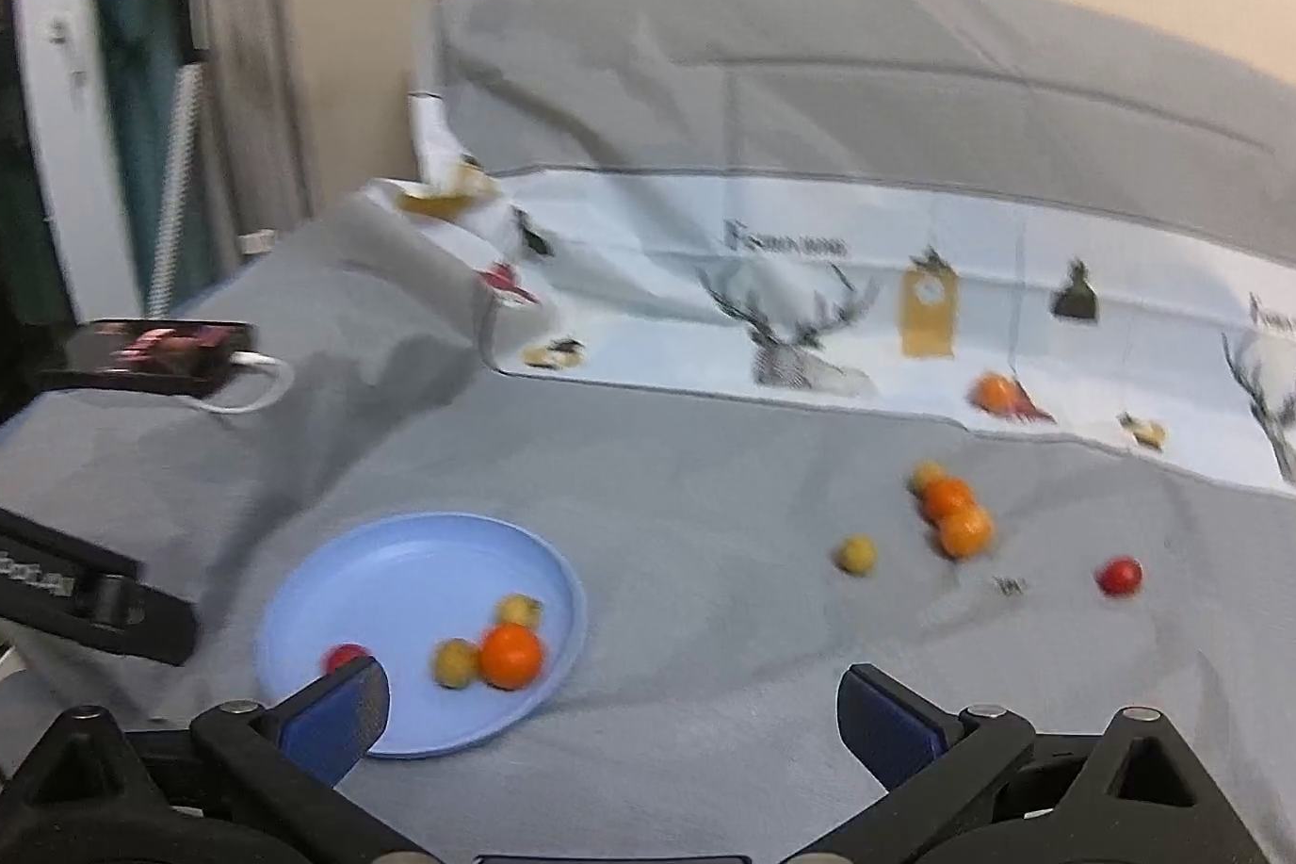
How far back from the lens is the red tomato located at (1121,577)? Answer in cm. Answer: It's about 40.7cm away.
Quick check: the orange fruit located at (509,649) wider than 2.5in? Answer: no
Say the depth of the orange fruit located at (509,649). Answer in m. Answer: It's 0.374m away.
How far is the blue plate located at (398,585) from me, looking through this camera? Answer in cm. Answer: Estimated at 44.3cm.
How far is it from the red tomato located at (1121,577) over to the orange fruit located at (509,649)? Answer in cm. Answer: Best guess: 42.0cm.
